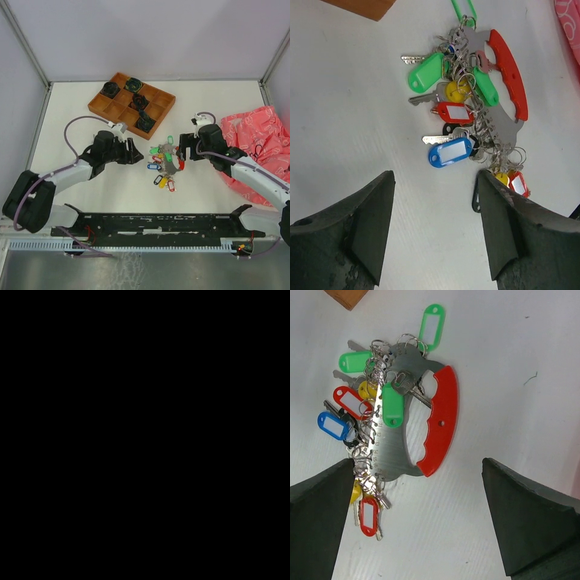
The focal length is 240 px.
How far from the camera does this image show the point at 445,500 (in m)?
0.25

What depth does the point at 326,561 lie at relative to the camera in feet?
0.34

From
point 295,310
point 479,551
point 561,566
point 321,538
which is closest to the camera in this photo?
point 561,566

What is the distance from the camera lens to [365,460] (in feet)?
0.88

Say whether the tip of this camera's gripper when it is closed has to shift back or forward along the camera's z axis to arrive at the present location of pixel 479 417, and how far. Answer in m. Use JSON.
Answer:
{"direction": "forward", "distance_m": 0.092}

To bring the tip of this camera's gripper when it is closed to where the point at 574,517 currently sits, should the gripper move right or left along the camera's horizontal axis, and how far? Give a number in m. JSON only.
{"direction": "right", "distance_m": 0.048}

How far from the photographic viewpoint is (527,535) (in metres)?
0.09

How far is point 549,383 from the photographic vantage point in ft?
0.74

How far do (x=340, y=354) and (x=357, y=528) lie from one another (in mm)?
207

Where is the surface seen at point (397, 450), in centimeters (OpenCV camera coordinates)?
(-4.1, 1.7, 25.9)

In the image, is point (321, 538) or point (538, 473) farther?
point (538, 473)

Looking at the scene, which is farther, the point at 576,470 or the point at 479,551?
the point at 479,551

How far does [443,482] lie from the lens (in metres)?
0.25

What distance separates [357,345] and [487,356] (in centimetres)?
14.4

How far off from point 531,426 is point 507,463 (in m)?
0.04

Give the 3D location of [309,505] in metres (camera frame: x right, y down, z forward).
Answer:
(-0.048, 0.027, 0.086)

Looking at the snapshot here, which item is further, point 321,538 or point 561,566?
point 321,538

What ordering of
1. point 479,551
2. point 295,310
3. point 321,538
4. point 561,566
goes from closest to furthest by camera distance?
point 561,566, point 321,538, point 479,551, point 295,310

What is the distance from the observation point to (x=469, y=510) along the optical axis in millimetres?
249

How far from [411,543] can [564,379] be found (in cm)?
23.2

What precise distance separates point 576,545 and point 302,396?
306 millimetres

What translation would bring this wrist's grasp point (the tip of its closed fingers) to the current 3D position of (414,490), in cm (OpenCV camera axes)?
(-1.2, 4.4, 11.1)

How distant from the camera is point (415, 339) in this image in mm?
249

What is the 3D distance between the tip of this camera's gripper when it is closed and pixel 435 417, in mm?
105

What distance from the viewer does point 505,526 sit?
0.11 m

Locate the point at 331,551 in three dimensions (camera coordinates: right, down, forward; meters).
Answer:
(-0.049, 0.055, 0.108)

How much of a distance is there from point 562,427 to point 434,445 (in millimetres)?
124
